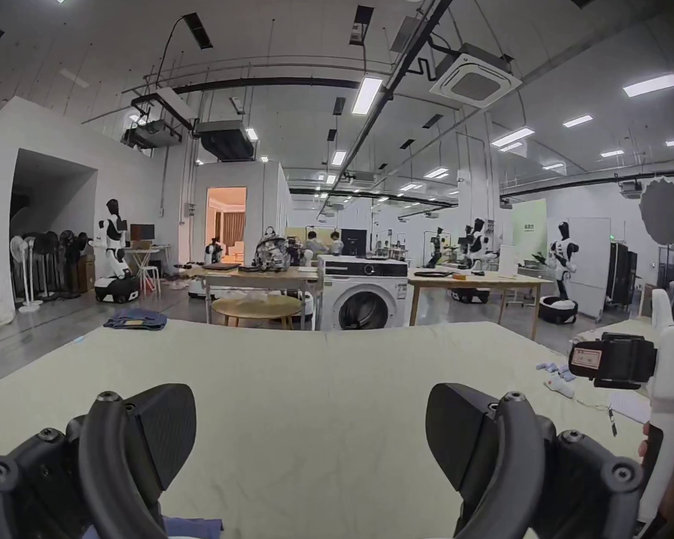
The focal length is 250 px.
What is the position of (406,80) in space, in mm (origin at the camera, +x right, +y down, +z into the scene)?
(1962, -4913, 5115)

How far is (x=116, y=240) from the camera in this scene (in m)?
2.66

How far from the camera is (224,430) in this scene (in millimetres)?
420

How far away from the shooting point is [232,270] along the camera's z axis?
1697 mm

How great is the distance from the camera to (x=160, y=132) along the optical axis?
157.15 inches

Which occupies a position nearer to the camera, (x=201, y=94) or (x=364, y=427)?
(x=364, y=427)

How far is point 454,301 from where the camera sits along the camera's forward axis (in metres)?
4.72

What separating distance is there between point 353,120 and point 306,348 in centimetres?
867.6

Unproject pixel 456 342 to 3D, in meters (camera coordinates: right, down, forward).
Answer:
(0.539, 0.321, 1.000)

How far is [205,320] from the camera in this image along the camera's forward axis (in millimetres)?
2622

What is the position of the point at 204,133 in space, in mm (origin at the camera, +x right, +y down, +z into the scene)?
(-2858, -3073, 4383)

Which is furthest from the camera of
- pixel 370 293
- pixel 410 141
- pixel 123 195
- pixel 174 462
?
pixel 410 141

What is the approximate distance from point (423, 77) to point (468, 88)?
3170 mm

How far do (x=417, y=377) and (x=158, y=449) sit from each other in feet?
2.59

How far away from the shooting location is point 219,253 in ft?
11.62

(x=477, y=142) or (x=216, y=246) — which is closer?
(x=216, y=246)

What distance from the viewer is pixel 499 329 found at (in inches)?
44.79

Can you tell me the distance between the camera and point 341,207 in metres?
8.57

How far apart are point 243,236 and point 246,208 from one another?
2.517 feet

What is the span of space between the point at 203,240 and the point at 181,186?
1.61m

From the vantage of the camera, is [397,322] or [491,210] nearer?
[397,322]

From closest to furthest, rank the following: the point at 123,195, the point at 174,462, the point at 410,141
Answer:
the point at 174,462
the point at 123,195
the point at 410,141

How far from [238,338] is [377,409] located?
2.105 feet
